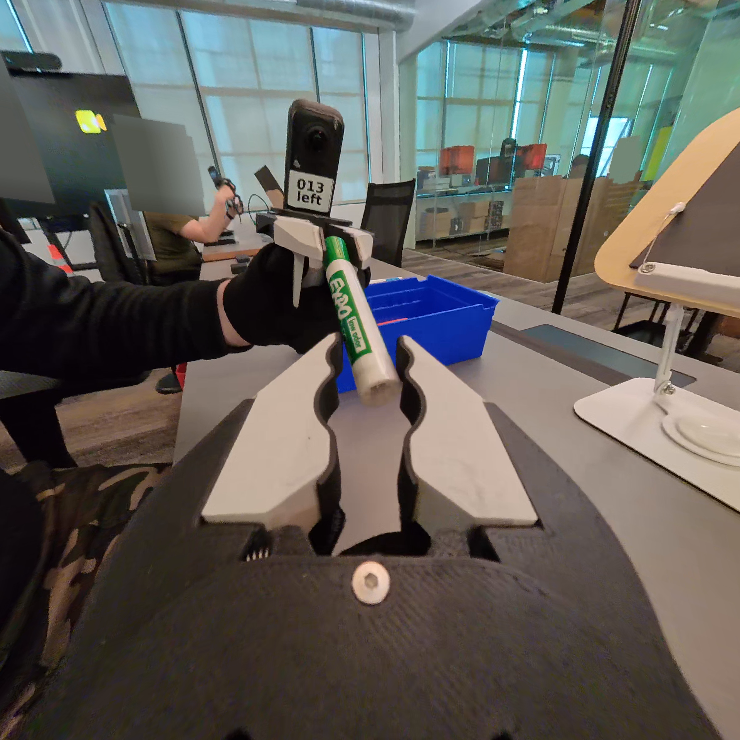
Q: Give me the range from the camera to the spot at <529, 204>.
A: 3.09 metres
Q: The spot at <567, 203> or the spot at <9, 462>, which one's closer?
A: The spot at <9, 462>
Q: Can you tell me whether the spot at <592, 64> or the spot at <444, 381> is closer to the camera?
A: The spot at <444, 381>
Q: Tell me the distance between the spot at <444, 381> and the spot at <529, 204>.
A: 3.75 metres
Q: I'd like to know the distance between the spot at <592, 64> and the spot at <389, 168>.
A: 2.91 metres
Q: Which is the far one, the spot at <82, 121> or the spot at <389, 168>?
A: The spot at <389, 168>
